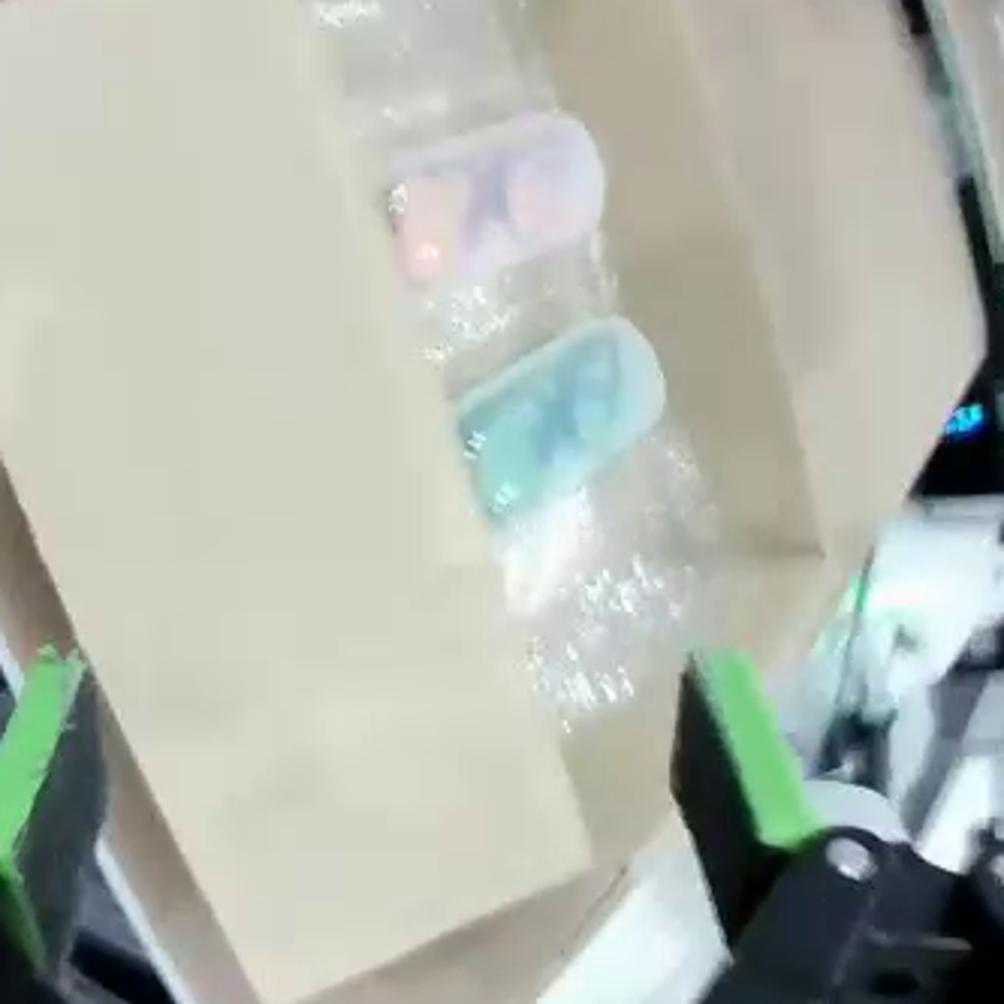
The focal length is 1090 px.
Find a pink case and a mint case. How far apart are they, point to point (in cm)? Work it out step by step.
Pink case: pixel (489, 206), depth: about 52.7 cm
Mint case: pixel (562, 411), depth: about 49.4 cm
Difference across the image: about 10.4 cm
Depth difference = 52.7 - 49.4 = 3.3 cm
Straight-line distance = sqrt(difference across the image^2 + depth difference^2) = sqrt(10.4^2 + 3.3^2) = 10.9 cm
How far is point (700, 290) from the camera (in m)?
0.546
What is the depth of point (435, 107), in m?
0.505
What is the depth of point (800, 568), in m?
0.548
